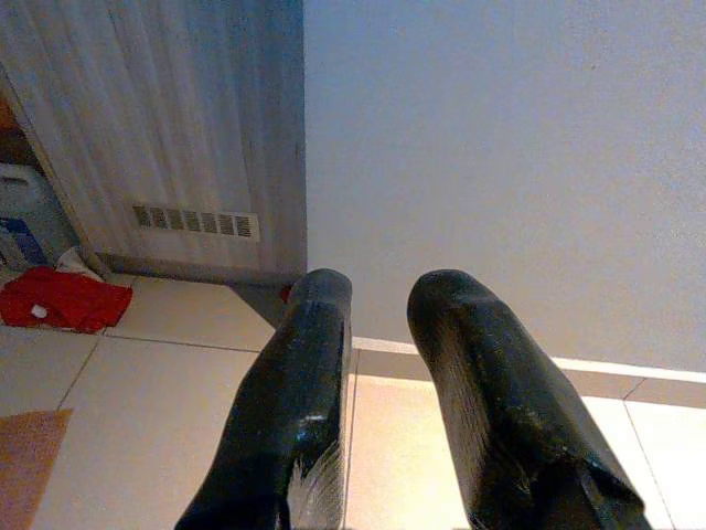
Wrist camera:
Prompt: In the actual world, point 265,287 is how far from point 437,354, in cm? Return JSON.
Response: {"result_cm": 96.7}

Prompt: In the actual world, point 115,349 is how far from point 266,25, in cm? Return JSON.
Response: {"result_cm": 69.7}

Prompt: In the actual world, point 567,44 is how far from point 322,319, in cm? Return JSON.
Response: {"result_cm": 48.7}

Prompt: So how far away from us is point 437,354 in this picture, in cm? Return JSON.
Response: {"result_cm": 8.7}

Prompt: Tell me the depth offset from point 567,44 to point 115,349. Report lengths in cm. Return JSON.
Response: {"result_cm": 47.2}

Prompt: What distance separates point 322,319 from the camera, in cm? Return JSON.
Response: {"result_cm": 7.5}

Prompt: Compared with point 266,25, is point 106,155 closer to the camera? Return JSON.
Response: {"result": false}

